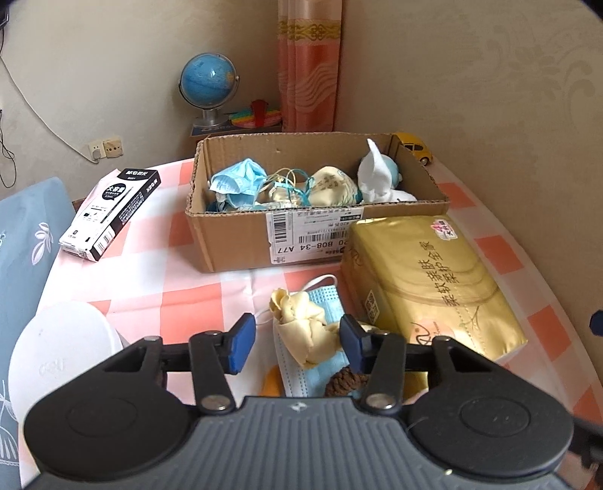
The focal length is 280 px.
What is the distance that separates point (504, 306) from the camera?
15.4 cm

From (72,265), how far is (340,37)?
83.5 cm

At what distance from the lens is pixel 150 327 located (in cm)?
20.6

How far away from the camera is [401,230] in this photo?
0.200 meters

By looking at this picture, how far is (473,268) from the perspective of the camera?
17.7 centimetres

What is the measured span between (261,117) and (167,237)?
836 millimetres

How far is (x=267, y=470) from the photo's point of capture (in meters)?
0.042

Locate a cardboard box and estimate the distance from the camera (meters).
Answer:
[242, 242], 0.217 meters

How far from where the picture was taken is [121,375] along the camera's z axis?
0.212 feet

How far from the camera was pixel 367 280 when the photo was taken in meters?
0.189

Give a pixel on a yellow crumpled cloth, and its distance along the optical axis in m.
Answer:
(302, 320), 0.155 m

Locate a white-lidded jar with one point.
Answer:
(60, 357)

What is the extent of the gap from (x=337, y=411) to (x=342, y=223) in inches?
6.86

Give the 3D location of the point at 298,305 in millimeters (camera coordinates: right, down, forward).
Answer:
(0, 30, 160)

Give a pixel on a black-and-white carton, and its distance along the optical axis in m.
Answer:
(109, 215), 0.273 m

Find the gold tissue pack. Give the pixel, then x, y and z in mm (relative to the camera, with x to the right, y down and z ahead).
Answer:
[433,287], at (86, 22, 164)

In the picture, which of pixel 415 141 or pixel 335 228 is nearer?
pixel 335 228

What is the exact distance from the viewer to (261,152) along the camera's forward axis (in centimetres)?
30.1

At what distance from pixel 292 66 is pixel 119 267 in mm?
707

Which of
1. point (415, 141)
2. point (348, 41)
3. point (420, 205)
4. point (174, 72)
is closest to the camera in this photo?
point (420, 205)

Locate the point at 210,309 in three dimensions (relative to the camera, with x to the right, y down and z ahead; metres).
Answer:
(-0.072, 0.046, 0.220)

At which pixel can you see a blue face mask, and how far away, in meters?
(320, 372), 0.160 meters

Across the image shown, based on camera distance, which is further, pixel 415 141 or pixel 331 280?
pixel 415 141
